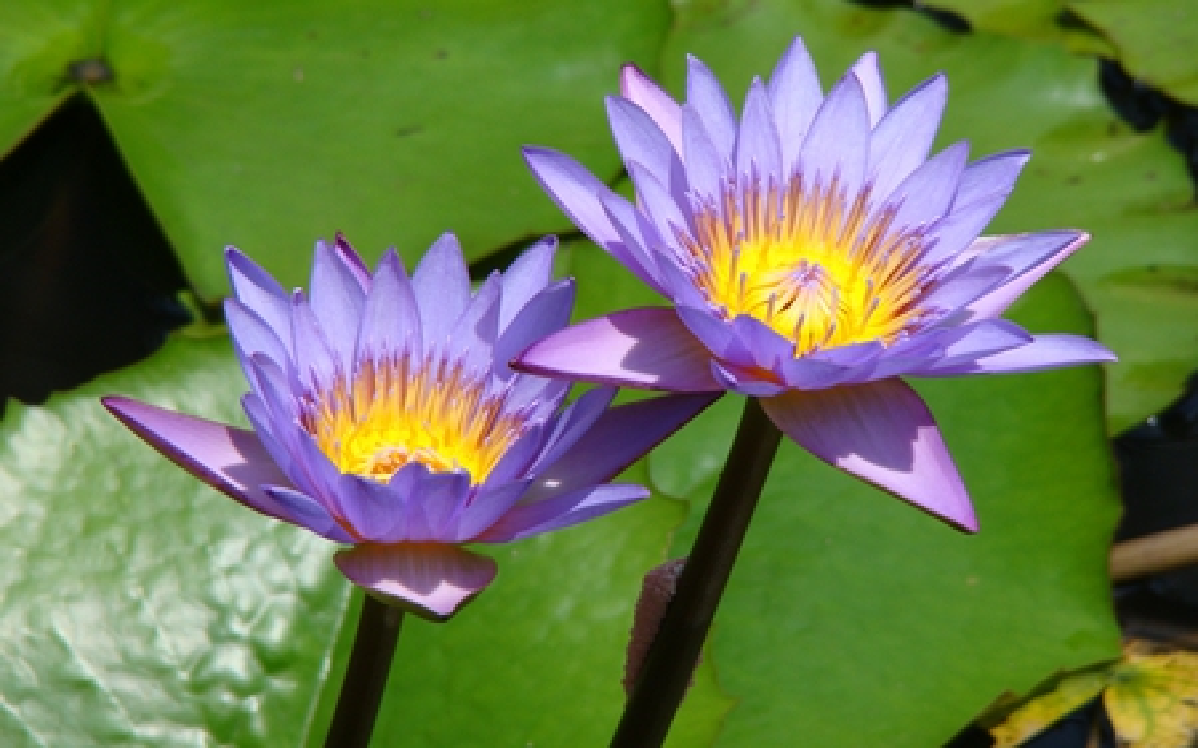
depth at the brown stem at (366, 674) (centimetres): 39
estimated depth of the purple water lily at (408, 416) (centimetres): 42
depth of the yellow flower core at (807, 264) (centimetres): 42
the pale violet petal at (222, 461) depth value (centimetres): 38
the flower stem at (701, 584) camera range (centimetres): 40
